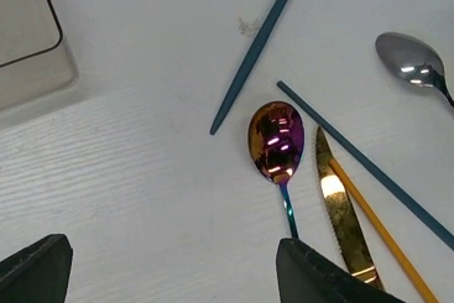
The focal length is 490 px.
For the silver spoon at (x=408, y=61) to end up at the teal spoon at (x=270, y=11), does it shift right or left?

left

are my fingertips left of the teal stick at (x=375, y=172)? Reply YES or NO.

YES

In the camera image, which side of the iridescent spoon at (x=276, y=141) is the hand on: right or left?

left

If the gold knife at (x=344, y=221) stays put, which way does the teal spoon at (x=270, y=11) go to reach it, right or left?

right

